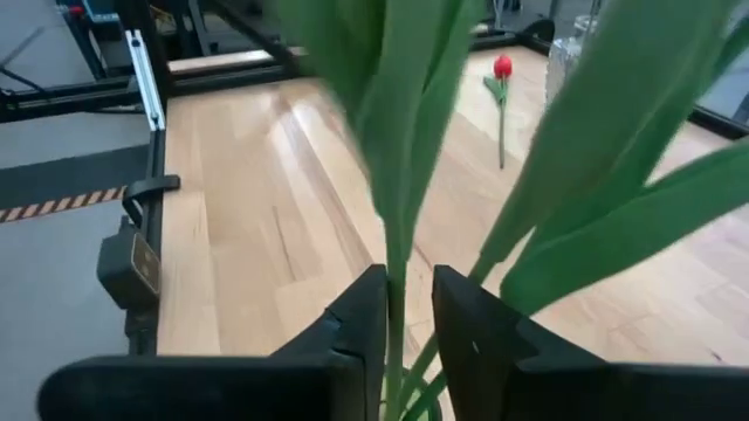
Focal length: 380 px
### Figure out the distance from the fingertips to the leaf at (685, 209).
My estimate: 66 millimetres.

